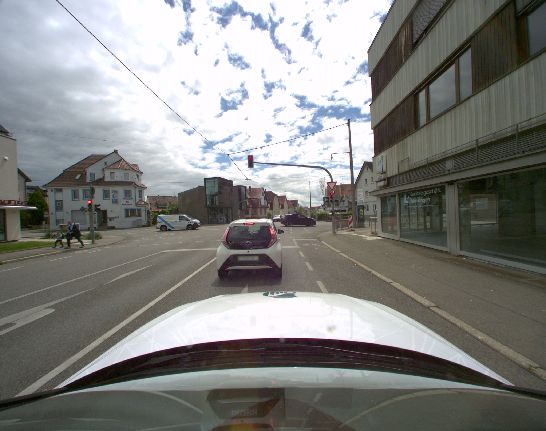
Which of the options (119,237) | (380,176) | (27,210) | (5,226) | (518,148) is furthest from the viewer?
(119,237)

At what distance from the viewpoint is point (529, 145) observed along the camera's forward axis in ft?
14.3

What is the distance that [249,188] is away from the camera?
66275 millimetres

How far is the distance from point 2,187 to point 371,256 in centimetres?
2333

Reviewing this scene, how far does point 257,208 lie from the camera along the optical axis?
62.4 m

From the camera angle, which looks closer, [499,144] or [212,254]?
[499,144]

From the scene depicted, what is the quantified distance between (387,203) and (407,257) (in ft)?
15.3

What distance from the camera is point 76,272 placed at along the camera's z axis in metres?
6.41

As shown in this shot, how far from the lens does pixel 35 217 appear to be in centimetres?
3801

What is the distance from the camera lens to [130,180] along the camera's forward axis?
36166mm

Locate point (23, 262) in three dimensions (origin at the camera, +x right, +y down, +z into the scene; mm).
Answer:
(-10750, 2040, 8680)

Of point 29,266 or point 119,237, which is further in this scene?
point 119,237

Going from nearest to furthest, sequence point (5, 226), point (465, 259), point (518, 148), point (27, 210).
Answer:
point (518, 148)
point (465, 259)
point (5, 226)
point (27, 210)

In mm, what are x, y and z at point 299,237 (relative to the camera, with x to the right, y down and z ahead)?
(1609, 1587, 14426)

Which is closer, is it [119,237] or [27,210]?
[27,210]

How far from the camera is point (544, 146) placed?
4.14 metres

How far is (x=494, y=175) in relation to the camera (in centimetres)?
519

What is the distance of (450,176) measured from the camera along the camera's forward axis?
6.11m

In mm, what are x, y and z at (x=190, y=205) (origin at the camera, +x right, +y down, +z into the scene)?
(-19858, -2007, 46933)

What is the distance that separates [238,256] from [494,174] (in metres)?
6.71

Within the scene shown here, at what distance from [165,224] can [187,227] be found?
2.62 m

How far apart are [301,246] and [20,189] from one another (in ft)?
68.8

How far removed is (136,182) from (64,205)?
1104 centimetres
